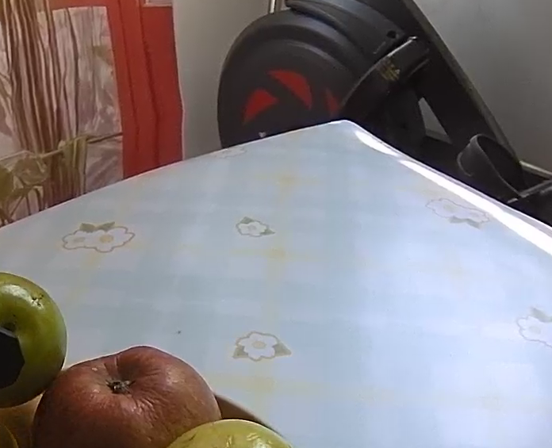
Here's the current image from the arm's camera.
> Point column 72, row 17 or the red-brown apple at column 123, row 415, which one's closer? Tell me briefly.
The red-brown apple at column 123, row 415, it seems.
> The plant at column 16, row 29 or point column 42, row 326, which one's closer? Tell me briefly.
Point column 42, row 326, it seems.
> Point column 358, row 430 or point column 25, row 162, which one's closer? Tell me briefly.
Point column 358, row 430, it seems.
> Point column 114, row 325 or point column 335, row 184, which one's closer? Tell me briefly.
Point column 114, row 325, it seems.
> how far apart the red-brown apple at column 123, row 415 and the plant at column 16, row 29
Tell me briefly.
Around 61.0 cm.
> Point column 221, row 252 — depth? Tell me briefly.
Close to 35.3 cm.
